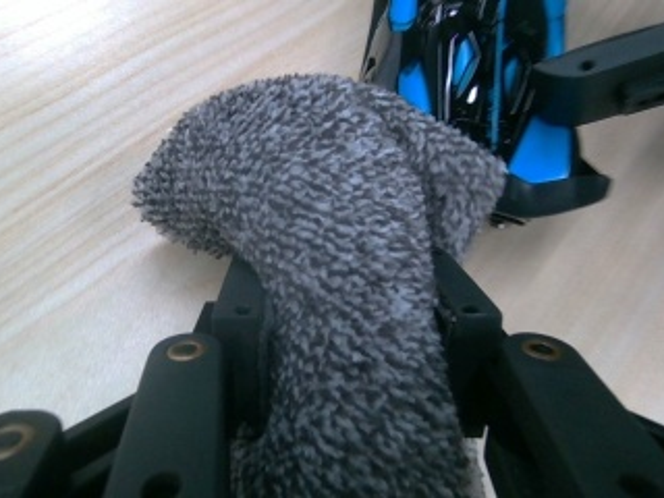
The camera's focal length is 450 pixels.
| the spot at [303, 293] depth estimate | 64 millimeters. |
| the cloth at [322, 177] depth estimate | 70 millimeters. |
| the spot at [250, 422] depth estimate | 66 millimeters. |
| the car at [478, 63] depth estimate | 136 millimeters. |
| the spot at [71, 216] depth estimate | 121 millimeters. |
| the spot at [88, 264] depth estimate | 118 millimeters. |
